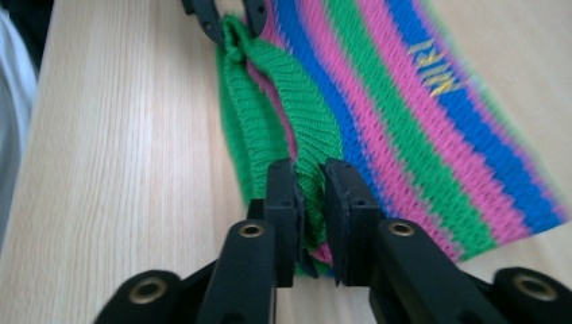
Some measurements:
1. From the camera, how far is the cloth near [378, 101]? I need it in m. Leave out the unit.
0.156
2. How much distance lies between the cloth near [378, 101] and the surface at [439, 112], point to point? I need it in m. Leave out the unit.
0.031
3. what depth is the surface at [89, 173] at
I need it in m. Leave out the unit.
0.136
4. How much distance separates the camera from the surface at [522, 227]? I need it in m. Leave out the unit.
0.113
5. If you measured from the camera, would the surface at [387, 196] or the surface at [335, 186] be closer?
surface at [335, 186]
6. Distance from the surface at [89, 173] to the surface at [448, 196]? I need it in m. Leave out the unit.
0.159
7. For this image, determine the depth of the surface at [23, 158]. I need it in m. Leave out the unit.
0.137
8. i need the depth for the surface at [439, 112]
I need it in m. Leave out the unit.
0.151
